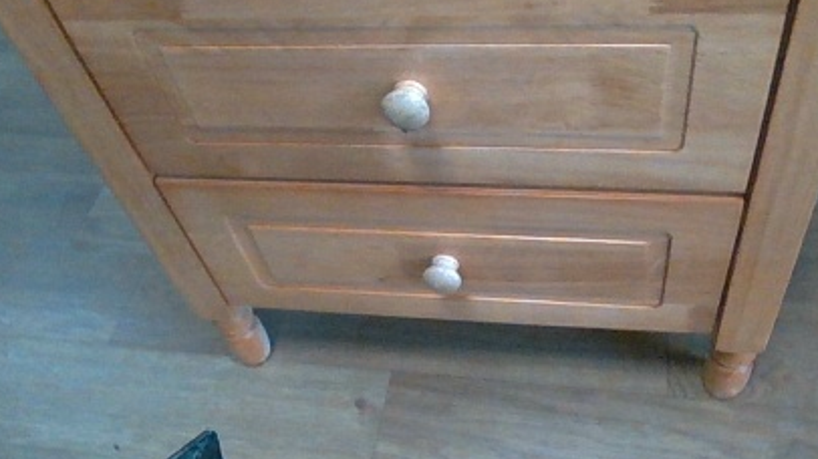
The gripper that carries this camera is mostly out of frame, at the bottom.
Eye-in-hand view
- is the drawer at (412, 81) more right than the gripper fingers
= nope
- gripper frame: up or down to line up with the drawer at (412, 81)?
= down
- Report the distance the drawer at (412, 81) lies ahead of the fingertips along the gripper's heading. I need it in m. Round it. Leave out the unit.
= 0.34
